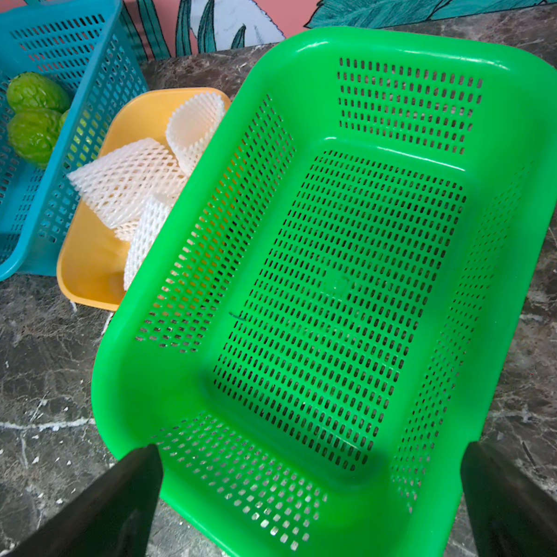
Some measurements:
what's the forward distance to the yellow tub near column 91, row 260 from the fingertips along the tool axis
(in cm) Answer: 27 cm
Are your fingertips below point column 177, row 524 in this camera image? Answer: no
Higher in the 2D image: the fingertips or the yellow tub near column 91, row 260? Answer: the yellow tub near column 91, row 260
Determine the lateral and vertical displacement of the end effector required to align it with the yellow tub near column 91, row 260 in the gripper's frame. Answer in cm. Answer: 25 cm to the left, 5 cm down
